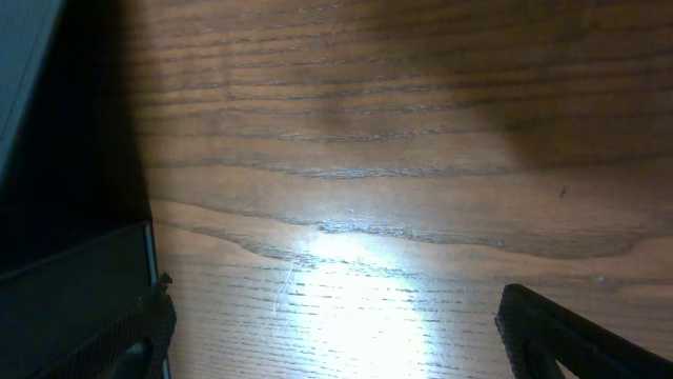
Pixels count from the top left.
Compared with the surface at (506, 178), the surface at (314, 230) is farther from the lens by 28 millimeters.
Between the surface at (619, 226) and the surface at (493, 150), the distance is 57 millimeters.
The surface at (215, 246) has a depth from the camera of 185 millimeters.
